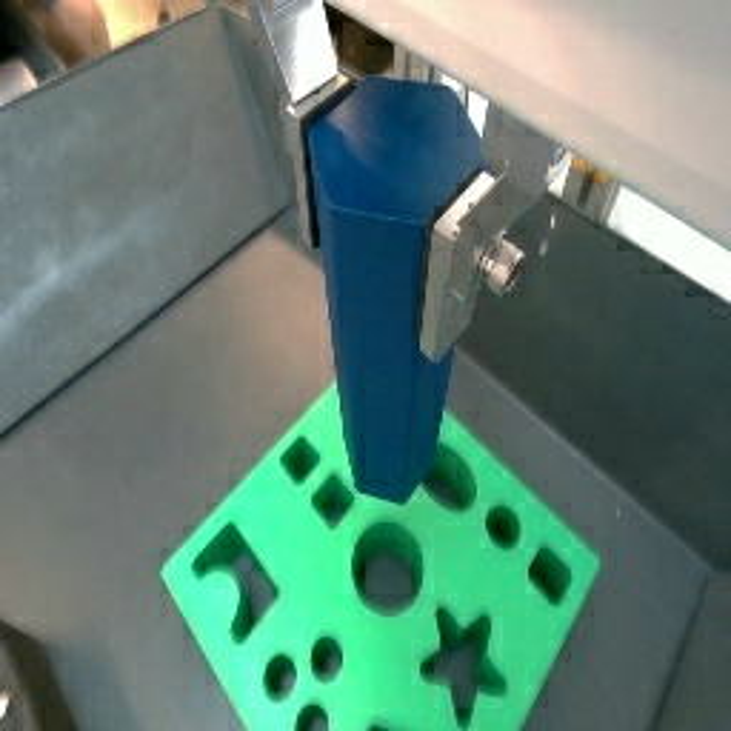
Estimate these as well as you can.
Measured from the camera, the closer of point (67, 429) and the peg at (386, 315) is the peg at (386, 315).
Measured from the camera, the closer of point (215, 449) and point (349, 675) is point (349, 675).
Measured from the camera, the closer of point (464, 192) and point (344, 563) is point (464, 192).
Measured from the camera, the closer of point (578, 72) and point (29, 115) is point (578, 72).
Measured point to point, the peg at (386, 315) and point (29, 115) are 50.9 centimetres apart.
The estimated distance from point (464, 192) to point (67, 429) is 46.4 centimetres.
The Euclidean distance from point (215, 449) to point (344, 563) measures 17.1 centimetres.
